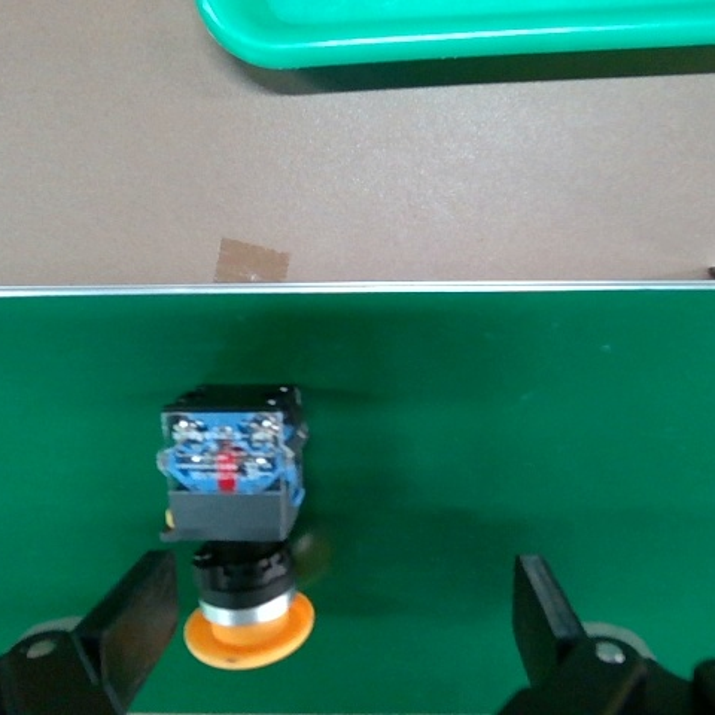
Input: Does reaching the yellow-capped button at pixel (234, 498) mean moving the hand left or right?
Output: left
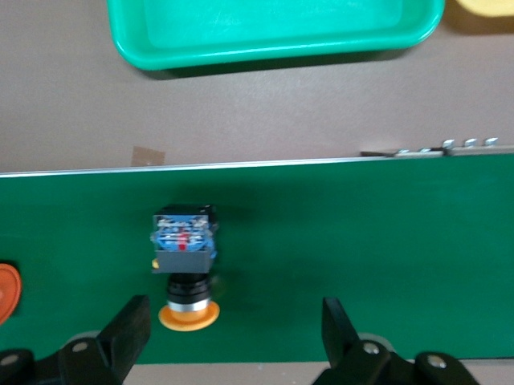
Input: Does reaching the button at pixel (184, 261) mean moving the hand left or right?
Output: left
